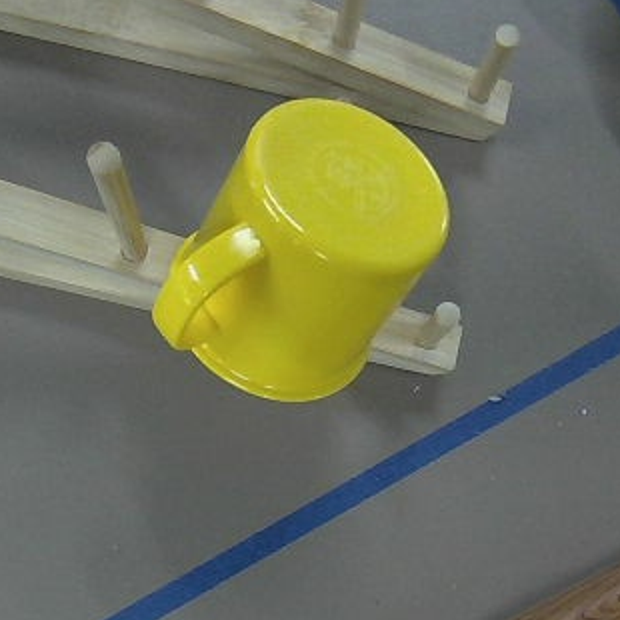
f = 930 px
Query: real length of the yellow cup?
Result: 9.5 cm
